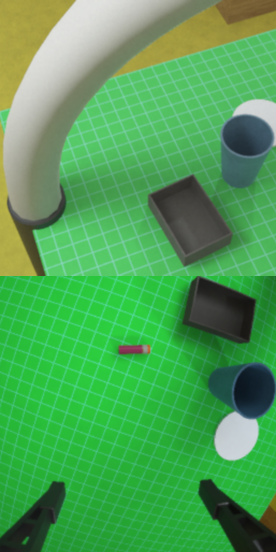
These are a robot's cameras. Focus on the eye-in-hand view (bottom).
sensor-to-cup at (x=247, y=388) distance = 36 cm
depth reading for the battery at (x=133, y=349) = 35 cm
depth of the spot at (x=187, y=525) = 47 cm
